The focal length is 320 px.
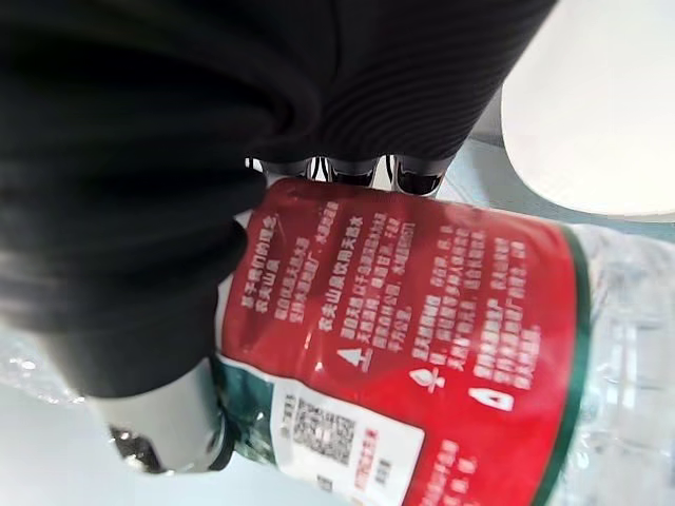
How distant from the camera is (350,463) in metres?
0.072

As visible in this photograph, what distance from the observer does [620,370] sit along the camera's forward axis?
65 millimetres

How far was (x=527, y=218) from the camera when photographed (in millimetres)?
83

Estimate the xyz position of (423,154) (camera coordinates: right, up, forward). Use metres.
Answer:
(0.024, 0.028, 0.081)

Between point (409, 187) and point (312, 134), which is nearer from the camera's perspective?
point (312, 134)

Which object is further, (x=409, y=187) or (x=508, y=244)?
(x=409, y=187)

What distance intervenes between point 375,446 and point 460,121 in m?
0.073

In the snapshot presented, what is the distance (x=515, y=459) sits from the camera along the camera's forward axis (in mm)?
65

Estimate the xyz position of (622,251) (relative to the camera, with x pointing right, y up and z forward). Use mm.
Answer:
(69, 3, 73)

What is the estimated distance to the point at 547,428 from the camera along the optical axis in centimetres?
6.4

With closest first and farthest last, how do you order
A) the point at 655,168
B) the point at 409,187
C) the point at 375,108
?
the point at 375,108 → the point at 409,187 → the point at 655,168

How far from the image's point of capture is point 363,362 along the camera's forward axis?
0.069 m

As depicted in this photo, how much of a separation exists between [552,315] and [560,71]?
1.333 ft

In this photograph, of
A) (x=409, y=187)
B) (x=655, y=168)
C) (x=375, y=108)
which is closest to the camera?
(x=375, y=108)

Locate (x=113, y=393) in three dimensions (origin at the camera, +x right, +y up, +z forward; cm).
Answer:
(-4.1, -2.5, 6.2)

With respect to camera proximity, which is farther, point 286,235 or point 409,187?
point 409,187

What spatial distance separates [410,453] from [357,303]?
0.034 m

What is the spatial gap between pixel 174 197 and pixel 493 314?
6.7cm

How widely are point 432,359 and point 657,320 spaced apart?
0.158 feet

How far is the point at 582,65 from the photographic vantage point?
0.308 m

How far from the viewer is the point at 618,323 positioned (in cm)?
6.7

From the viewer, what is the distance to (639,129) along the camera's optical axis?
23.4cm

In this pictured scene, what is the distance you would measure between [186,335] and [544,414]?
7.5 cm
